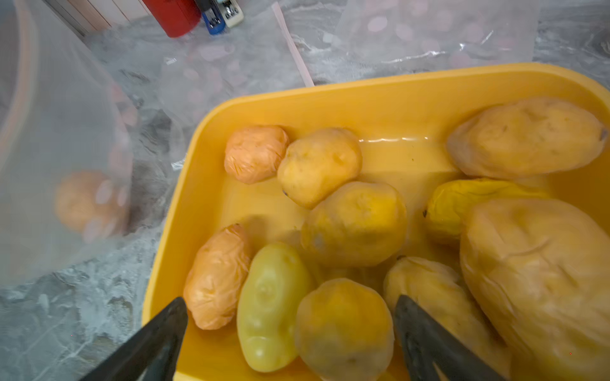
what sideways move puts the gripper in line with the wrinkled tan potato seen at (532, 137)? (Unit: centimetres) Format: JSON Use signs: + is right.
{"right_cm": 17}

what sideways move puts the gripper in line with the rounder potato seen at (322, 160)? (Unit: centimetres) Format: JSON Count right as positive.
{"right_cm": 3}

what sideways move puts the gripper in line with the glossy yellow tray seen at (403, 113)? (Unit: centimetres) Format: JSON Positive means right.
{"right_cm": 12}

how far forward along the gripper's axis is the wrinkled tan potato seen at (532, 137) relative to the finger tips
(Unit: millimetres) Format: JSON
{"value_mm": 91}

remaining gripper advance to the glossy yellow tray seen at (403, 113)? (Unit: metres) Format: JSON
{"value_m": 0.18}

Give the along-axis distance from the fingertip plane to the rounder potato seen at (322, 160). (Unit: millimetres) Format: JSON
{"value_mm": 129}

